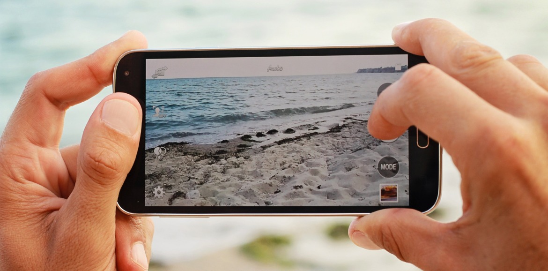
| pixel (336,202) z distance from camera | 18.9 cm |
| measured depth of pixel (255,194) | 19.1 cm |
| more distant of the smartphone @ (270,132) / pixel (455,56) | the smartphone @ (270,132) |
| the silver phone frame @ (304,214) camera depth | 19.0 cm |
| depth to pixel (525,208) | 12.5 cm |
